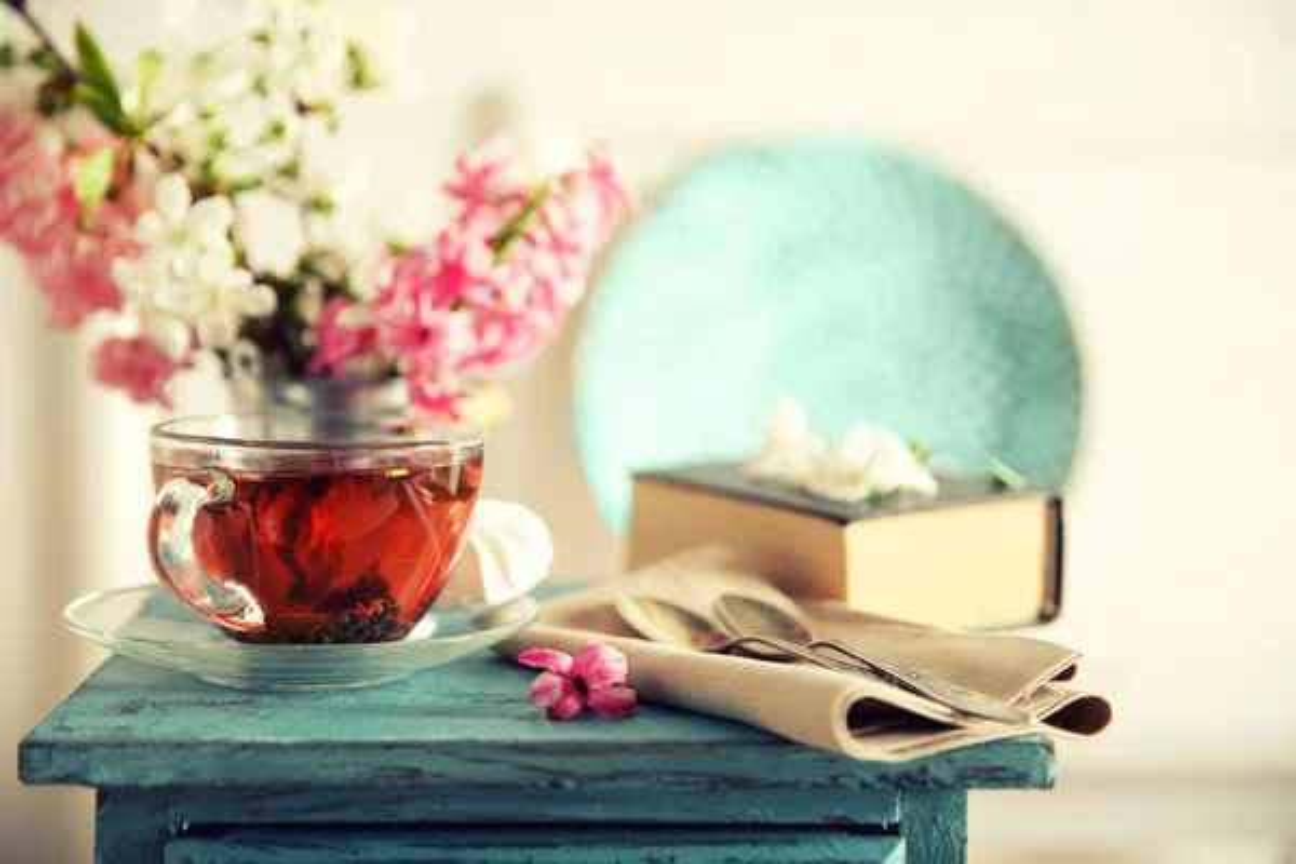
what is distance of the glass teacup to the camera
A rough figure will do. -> 59 cm or so.
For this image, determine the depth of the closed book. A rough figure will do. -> 71 cm, roughly.
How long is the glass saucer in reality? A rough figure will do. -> close to 13 cm
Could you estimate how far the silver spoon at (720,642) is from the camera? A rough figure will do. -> Depth: 67 cm.
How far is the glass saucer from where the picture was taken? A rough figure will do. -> Around 60 cm.
